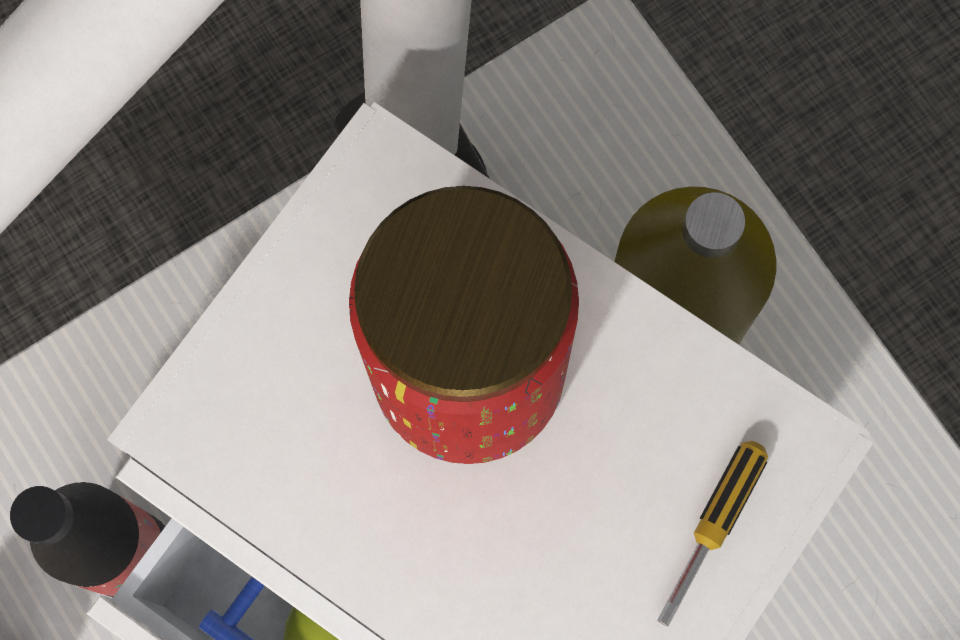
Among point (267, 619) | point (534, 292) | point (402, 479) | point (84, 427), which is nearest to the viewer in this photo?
point (534, 292)

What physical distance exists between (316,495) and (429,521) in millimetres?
53

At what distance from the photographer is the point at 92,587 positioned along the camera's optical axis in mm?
994

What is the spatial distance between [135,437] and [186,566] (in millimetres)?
223

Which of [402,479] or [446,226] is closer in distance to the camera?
[446,226]

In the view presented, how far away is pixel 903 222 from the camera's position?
183.5 centimetres

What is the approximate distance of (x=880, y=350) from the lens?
3.730 feet

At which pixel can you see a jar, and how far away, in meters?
[465,322], 0.616 meters

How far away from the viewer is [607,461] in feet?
2.480

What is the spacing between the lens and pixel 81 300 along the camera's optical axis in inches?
71.70

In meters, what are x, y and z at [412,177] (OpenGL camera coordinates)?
(-0.032, 0.068, -0.789)

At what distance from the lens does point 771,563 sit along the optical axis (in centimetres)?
74.5

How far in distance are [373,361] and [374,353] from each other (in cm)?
1.2

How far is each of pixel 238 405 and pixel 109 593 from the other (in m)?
0.332

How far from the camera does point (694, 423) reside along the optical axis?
0.760 m

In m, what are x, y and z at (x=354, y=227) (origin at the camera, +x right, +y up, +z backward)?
(-0.060, 0.044, -0.783)

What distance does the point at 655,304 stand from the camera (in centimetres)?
77.3

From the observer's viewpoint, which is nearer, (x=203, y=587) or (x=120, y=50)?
(x=120, y=50)

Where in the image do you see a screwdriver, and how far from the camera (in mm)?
[719,516], 736 mm
